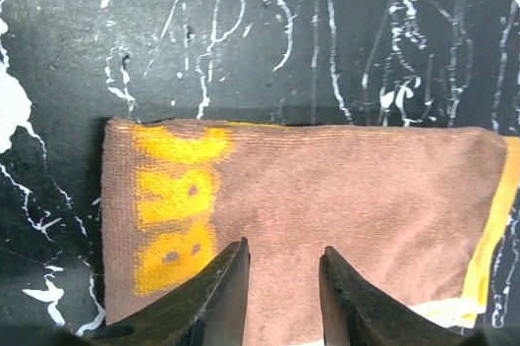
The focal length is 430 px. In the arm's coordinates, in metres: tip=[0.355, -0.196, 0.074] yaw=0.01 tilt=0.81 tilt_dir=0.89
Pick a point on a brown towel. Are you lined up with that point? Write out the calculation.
Brown towel: pixel (397, 195)
Where the gripper would land if it went straight down: (227, 219)
Offset right in the image ≈ 0.098 m
Offset up in the image ≈ -0.002 m
Image right, in the arm's axes = (cos(yaw), sin(yaw)) = (cos(0.01), sin(0.01)) = (1.000, 0.010)
Image up, in the arm's axes = (-sin(yaw), cos(yaw)) = (-0.010, 1.000)
Move = offset right × image right + offset up × image up = 0.098 × (1.000, 0.010) + (-0.002) × (-0.010, 1.000) = (0.098, -0.001) m
Goal = tip + move = (0.355, -0.196) + (0.098, -0.001) = (0.453, -0.197) m
Length of the move = √(0.098² + (-0.001)²) = 0.098 m
Lined up (within 0.02 m)? 0.098 ≥ 0.02, so no
